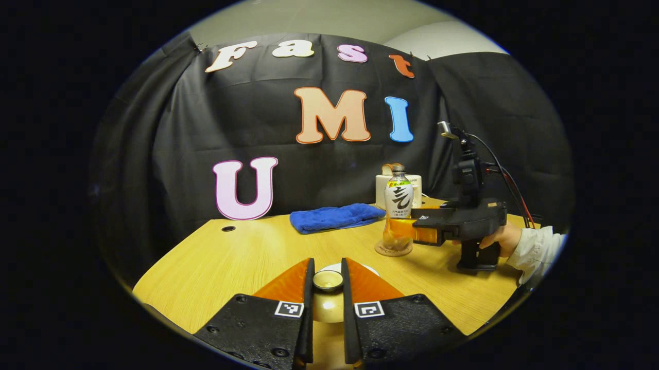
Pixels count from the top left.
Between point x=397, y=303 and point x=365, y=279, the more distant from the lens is point x=365, y=279.
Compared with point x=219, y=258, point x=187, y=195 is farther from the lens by 27.7 cm.
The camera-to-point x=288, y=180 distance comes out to 76.2 cm.
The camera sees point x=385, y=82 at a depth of 76.8 cm.
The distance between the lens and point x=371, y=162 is 83.5 cm.
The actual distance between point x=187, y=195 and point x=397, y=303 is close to 89.8 cm.
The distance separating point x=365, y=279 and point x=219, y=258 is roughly 37.5 cm.
